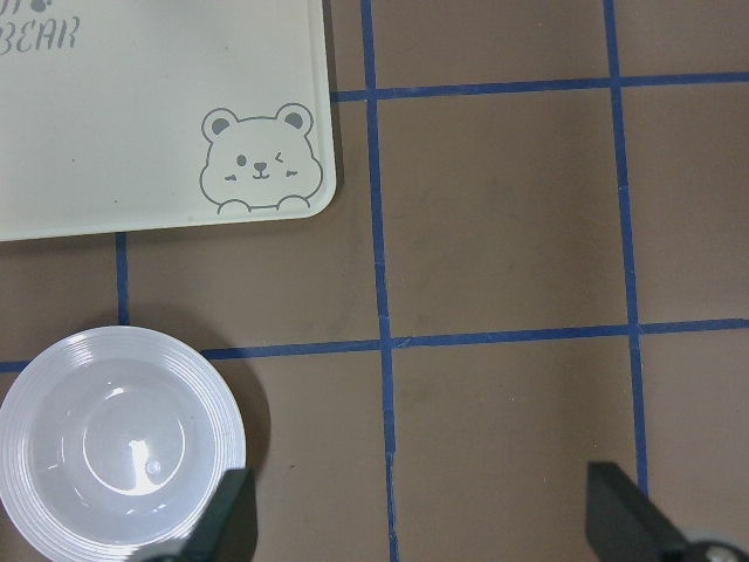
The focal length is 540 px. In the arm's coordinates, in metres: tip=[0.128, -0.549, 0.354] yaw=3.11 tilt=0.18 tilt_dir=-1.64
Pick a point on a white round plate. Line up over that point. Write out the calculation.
White round plate: pixel (123, 432)
Going straight down, the gripper lands at: (389, 374)
Error right in the picture: about -0.251 m
Error up in the picture: about -0.049 m
Picture right, in the arm's axes = (cos(yaw), sin(yaw)) = (cos(3.11), sin(3.11)) = (-1.000, 0.032)
Picture up, in the arm's axes = (-sin(yaw), cos(yaw)) = (-0.032, -1.000)
Move = error right * picture right + error up * picture up = -0.251 * (-1.000, 0.032) + (-0.049) * (-0.032, -1.000) = (0.253, 0.041) m
New position = tip + move = (0.128, -0.549) + (0.253, 0.041) = (0.381, -0.508) m
Distance to move = sqrt(0.253^2 + 0.041^2) = 0.256 m
Lined up before moving (within 0.02 m)? 0.256 >= 0.02, so no
